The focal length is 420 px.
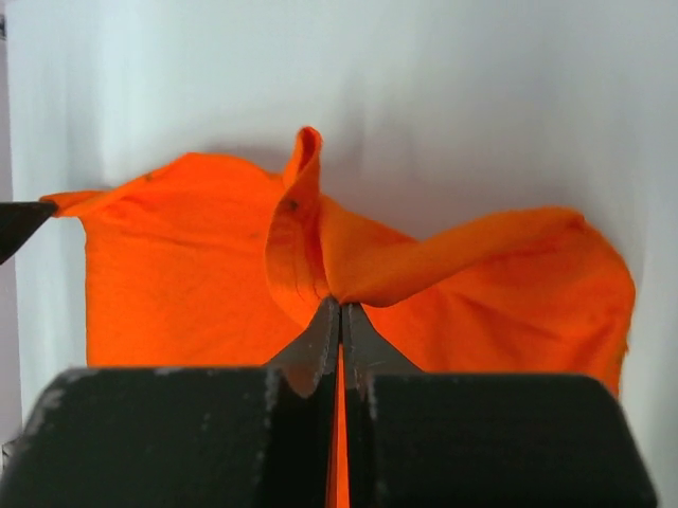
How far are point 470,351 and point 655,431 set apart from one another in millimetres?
119

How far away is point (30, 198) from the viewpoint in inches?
25.28

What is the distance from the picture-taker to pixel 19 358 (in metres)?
0.666

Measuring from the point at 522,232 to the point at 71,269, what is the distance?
576 mm

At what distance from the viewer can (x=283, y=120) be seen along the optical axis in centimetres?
38.7

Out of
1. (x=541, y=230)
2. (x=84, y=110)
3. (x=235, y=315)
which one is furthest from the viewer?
(x=84, y=110)

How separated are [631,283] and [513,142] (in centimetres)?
11.9

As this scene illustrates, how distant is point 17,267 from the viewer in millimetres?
651

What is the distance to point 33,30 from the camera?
0.594 m

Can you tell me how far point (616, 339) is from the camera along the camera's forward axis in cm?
25.3

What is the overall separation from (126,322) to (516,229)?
0.417 m

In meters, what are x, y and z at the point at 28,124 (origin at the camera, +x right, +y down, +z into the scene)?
(-0.484, -0.210, 0.629)

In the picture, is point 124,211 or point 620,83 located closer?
point 620,83

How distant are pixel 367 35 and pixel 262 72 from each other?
0.113 meters

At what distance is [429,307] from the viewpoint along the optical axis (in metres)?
0.292

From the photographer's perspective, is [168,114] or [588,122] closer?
[588,122]

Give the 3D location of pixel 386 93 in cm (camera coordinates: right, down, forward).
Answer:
(3.7, -13.5, 33.4)

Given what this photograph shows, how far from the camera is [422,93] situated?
1.045 ft

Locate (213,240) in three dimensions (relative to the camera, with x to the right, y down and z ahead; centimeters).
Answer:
(-12.3, -1.8, 39.5)

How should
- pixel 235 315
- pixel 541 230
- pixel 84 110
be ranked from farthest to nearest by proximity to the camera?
pixel 84 110, pixel 235 315, pixel 541 230

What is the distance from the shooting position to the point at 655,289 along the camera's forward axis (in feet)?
0.819

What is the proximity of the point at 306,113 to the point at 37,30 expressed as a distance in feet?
1.648

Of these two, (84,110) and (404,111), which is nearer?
(404,111)
